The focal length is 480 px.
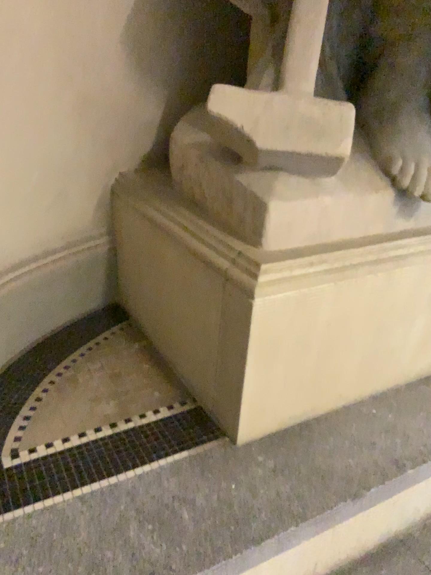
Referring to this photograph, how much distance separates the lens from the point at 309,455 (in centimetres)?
127

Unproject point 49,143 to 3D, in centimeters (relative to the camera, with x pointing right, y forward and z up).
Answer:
(-54, 156, 46)

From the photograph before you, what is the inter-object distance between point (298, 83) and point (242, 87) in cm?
65

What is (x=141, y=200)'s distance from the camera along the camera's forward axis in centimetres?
163

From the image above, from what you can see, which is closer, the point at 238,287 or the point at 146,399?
the point at 238,287

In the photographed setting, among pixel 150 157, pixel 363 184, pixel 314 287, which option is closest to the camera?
pixel 314 287

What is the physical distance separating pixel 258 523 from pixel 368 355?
60 centimetres

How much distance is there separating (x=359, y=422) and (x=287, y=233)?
24.0 inches

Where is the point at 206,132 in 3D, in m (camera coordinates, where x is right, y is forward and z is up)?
(-0.03, 1.48, 0.47)

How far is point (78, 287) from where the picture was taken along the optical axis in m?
1.81

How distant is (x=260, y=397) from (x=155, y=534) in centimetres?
41

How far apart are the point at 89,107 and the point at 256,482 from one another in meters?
1.30

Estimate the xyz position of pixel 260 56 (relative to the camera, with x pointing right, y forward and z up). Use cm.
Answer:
(14, 155, 74)

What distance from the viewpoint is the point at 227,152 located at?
1.35 meters

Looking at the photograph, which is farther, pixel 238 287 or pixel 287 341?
pixel 287 341

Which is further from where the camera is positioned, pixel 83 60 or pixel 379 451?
pixel 83 60

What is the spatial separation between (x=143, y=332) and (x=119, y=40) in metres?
1.01

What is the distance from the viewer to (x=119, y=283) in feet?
6.27

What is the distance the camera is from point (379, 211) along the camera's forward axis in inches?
52.6

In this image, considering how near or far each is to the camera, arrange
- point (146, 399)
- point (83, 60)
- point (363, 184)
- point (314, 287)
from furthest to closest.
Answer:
1. point (83, 60)
2. point (146, 399)
3. point (363, 184)
4. point (314, 287)

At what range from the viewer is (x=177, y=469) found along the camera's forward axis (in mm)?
1196

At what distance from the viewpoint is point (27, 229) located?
1.57 m

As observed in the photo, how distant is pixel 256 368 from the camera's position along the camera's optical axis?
47.2 inches
